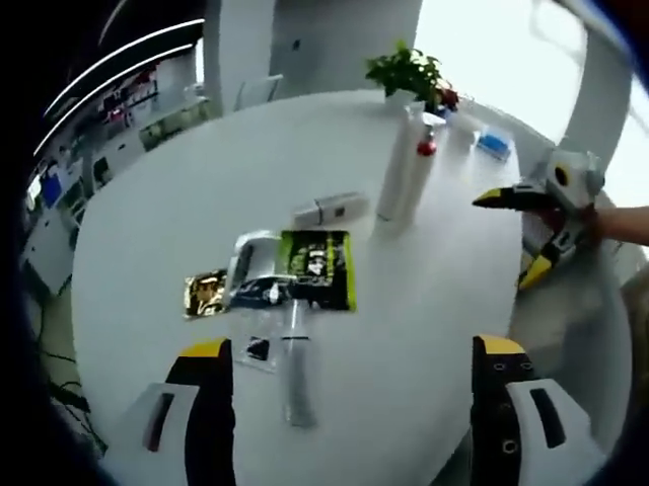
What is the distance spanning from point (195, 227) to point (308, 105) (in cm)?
81.7

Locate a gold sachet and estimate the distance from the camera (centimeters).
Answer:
(206, 292), 22.5 centimeters

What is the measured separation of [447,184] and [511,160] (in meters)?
0.648

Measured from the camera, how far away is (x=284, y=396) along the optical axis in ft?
0.477

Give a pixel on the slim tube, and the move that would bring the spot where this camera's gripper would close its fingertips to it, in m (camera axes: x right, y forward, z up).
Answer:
[295,370], offset (-0.041, 0.038, -0.055)

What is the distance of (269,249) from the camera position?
27.3 centimetres

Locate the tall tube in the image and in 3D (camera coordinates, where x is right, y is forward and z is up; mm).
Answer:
(398, 172), at (60, 229, 87)

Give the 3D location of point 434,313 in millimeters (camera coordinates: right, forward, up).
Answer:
(108, 237, -78)

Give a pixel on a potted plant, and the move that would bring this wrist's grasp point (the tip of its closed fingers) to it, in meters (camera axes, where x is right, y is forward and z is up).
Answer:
(409, 73), offset (0.274, 0.533, 0.802)

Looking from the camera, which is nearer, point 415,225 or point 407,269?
point 407,269

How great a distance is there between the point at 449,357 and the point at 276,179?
1.333ft

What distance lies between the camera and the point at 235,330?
0.203 meters

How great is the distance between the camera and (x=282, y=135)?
1.785 ft

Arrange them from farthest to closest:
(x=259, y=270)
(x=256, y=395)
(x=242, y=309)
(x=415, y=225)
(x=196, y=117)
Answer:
(x=196, y=117) → (x=415, y=225) → (x=259, y=270) → (x=242, y=309) → (x=256, y=395)

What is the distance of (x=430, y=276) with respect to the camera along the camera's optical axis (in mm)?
271

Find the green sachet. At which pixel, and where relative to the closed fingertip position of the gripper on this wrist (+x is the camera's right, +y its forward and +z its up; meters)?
(316, 268), offset (-0.033, 0.137, 0.026)

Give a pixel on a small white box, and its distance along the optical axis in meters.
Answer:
(330,210), 0.304 meters

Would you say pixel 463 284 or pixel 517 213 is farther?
pixel 517 213

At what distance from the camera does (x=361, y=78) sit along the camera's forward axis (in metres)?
1.936

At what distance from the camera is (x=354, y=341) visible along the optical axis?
0.211 meters

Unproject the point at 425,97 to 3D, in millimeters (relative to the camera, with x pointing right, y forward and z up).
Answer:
(367, 757, 698)

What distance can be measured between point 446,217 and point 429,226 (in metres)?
0.054

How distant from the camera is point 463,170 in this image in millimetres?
504
